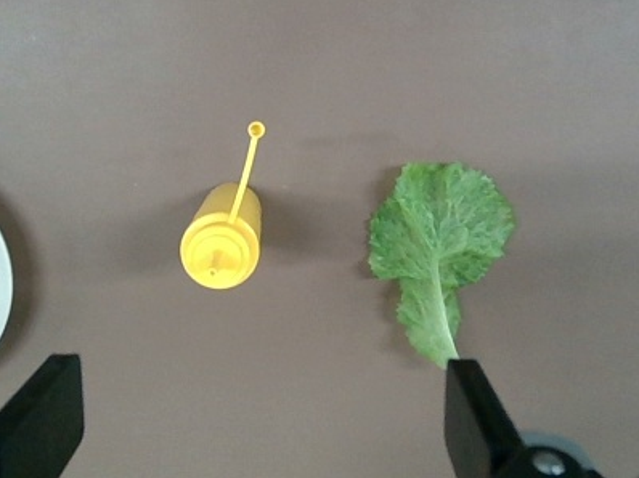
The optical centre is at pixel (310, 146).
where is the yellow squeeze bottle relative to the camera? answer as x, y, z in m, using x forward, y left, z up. (0.365, 0.052, -0.052)
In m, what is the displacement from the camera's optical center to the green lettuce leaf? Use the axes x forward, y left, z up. (0.506, -0.108, -0.063)
